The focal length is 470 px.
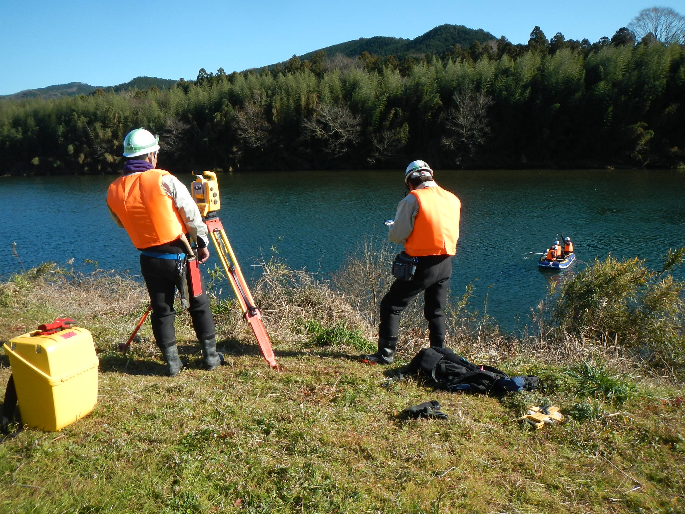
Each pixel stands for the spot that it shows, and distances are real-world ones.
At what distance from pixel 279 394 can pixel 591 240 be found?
18.0m

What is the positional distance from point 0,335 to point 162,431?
331 cm

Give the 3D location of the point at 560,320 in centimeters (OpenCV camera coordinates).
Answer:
(392, 114, 841)

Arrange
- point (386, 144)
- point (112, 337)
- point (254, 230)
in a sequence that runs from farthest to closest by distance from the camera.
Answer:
point (386, 144) → point (254, 230) → point (112, 337)

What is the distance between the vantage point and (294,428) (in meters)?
3.05

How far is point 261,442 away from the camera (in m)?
2.91

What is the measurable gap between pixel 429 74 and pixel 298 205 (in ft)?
88.2

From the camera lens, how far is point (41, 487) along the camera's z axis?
249 cm

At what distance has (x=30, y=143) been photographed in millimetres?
54344

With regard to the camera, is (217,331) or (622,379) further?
(217,331)

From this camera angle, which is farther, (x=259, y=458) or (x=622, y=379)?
(x=622, y=379)

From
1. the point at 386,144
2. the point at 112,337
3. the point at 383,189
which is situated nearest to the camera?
the point at 112,337

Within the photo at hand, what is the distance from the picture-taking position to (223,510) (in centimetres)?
238

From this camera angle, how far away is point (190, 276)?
379cm

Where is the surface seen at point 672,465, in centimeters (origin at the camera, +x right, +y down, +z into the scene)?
(191, 121, 270)

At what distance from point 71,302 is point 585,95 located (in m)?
42.4

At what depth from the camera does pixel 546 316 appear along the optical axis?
9727mm

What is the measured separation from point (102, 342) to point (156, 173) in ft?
7.43

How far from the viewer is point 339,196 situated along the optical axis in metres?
28.3

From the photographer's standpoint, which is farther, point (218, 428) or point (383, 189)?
point (383, 189)

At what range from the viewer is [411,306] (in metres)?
10.2

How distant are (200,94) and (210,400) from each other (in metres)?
54.9

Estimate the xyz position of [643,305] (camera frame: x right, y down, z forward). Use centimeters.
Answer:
(482, 77, 747)
